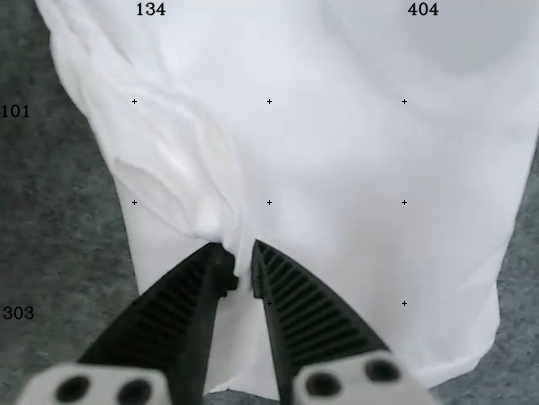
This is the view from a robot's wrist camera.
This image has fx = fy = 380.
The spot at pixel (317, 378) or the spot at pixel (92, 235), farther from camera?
Farther: the spot at pixel (92, 235)
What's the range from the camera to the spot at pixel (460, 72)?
Roughly 4.7 inches.
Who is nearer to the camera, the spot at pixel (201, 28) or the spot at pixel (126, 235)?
Looks like the spot at pixel (201, 28).
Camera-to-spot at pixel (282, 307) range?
About 3.9 inches.
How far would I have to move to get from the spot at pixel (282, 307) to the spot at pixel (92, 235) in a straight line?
Around 3.5 inches, point to point.
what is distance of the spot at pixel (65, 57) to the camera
The spot at pixel (65, 57) sits about 4.4 inches away.
